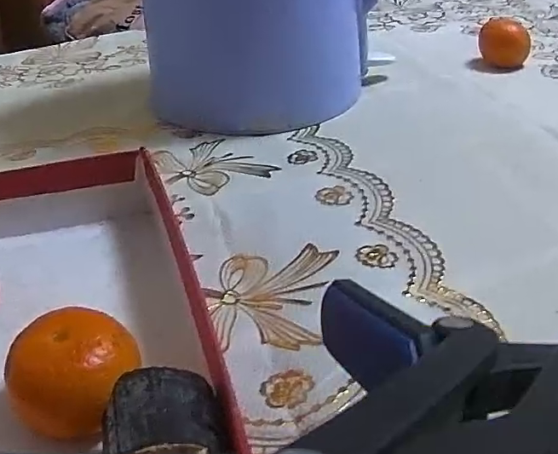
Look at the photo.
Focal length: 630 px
Question: How far does point (27, 99) lie from the point of view of this shot in inches?
Answer: Around 18 inches.

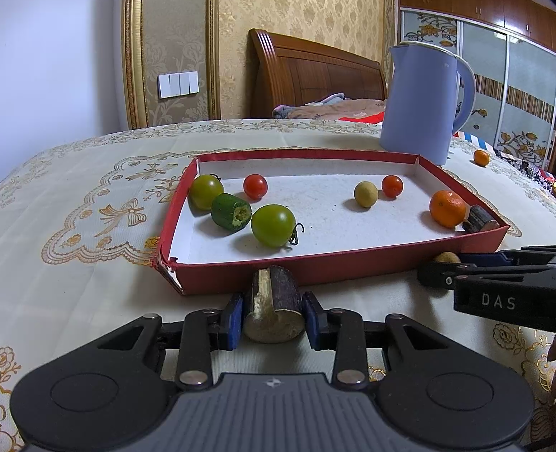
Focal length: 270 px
Question: How far does point (283, 71) lie from the point of view of this shot in inches?
Answer: Around 46 inches.

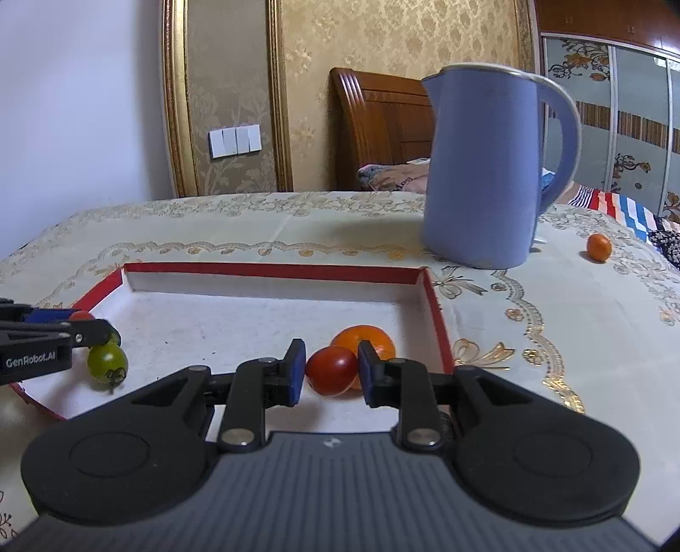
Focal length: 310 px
Question: How far does point (115, 134) lie from the point of view of this shot in inches?
Answer: Around 30 inches.

